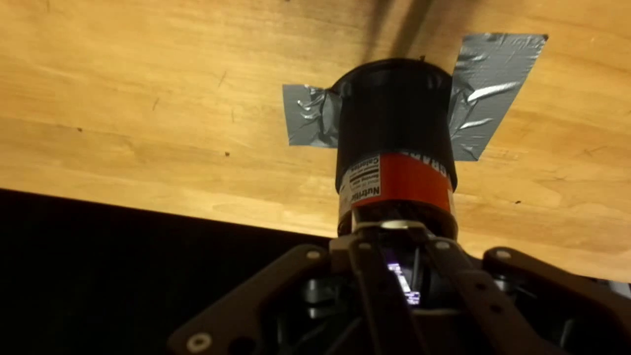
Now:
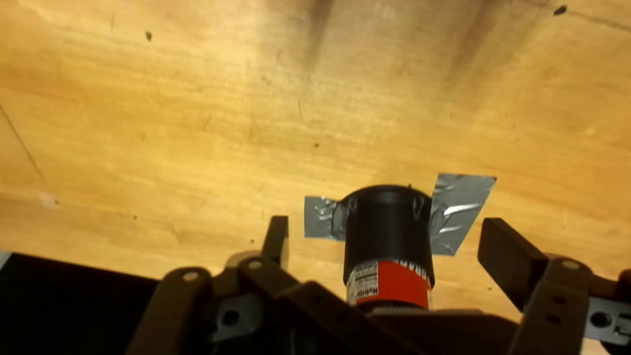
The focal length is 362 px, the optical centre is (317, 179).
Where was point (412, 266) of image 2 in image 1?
[427, 159]
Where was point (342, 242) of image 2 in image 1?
[335, 147]
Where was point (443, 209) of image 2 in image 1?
[468, 93]
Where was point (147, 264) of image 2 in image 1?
[113, 190]
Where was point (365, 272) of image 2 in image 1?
[363, 170]
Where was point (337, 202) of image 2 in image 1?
[325, 91]
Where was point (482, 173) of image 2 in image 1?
[528, 30]
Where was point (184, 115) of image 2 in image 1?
out of view
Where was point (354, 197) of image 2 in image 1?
[347, 80]
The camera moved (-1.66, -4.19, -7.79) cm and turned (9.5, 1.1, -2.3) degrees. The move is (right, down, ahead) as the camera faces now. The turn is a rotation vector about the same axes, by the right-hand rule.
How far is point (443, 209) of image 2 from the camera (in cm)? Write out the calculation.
In image 1: (468, 93)
Lens distortion: small
Without the rotation = (468, 93) rotated by (-9.5, -1.1, 2.3) degrees = (459, 161)
Disparity in y = 161 - 209 = -48 px
Pixels from centre = 161 - 179 = -18 px
Depth = (focal length * move down - pixels from centre * move ahead) / disparity = (362 * (-4.19) - (-18) * (-7.79)) / (-48) = (-1516.78 - 140.22) / (-48) = -1657 / (-48) = 34.5 cm
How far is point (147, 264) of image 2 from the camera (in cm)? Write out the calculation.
In image 1: (113, 190)
Lens distortion: small
Without the rotation = (113, 190) rotated by (-9.5, -1.1, 2.3) degrees = (99, 243)
Disparity in x = 99 - 147 = -48 px
Pixels from centre = 99 - 317 = -218 px
Depth = (focal length * move right - pixels from centre * move ahead) / disparity = (362 * (-1.66) - (-218) * (-7.79)) / (-48) = (-600.92 - 1698.22) / (-48) = -2299.14 / (-48) = 47.9 cm
